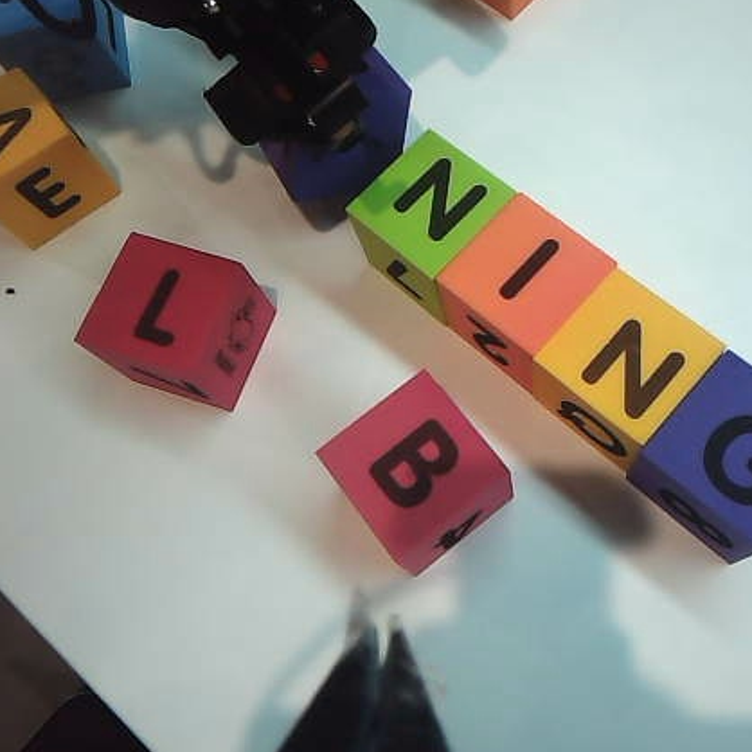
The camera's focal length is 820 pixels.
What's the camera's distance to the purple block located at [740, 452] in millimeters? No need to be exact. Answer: 283mm
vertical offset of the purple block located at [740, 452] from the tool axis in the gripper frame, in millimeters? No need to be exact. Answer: down 102mm
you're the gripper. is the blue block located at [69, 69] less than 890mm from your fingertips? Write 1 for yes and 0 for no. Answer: 1
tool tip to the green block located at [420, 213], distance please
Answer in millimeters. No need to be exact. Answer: 248mm
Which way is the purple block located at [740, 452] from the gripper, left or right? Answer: right
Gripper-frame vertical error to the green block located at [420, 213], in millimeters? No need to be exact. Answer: down 49mm
